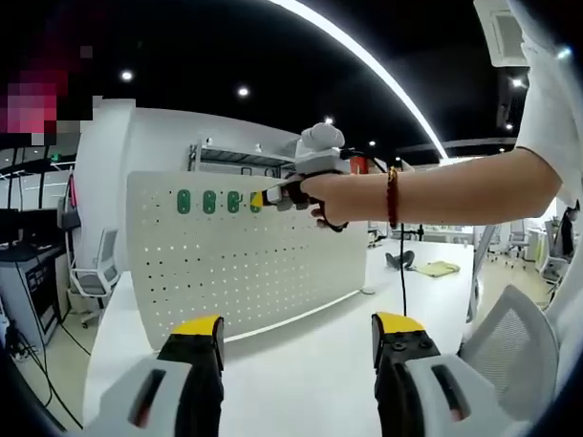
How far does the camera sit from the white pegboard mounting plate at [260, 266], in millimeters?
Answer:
444 mm
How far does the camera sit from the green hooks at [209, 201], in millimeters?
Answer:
370 mm
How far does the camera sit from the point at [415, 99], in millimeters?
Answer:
2616 mm
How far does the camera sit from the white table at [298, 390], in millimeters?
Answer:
246 mm
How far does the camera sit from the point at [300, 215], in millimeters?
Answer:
510 mm
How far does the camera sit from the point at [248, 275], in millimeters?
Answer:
426 mm
